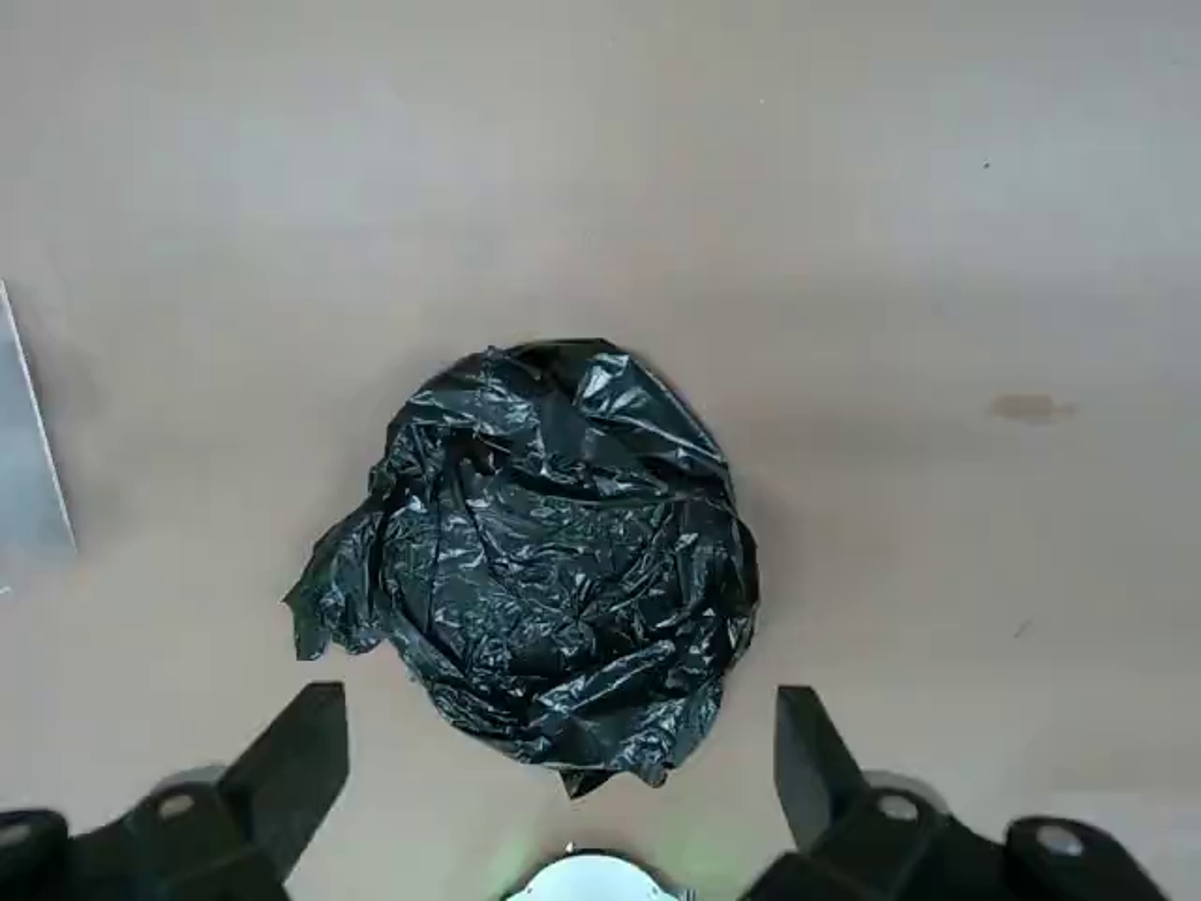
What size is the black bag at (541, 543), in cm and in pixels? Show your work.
Real span ≈ 33.0 cm
Edge pixels: (380, 462), (745, 647)
Span in pixels = sqrt((745 - 380)^2 + (647 - 462)^2) = 409 px
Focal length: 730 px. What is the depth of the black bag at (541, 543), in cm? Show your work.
Distance = focal length * real span / span in pixels = 730 * 33.0 / 409 = 58.9 cm
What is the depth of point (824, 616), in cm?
64.6
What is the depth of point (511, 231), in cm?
54.7
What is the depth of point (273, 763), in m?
0.110
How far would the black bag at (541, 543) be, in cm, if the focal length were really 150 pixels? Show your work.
Distance = focal length * real span / span in pixels = 150 * 33.0 / 409 = 12.1 cm
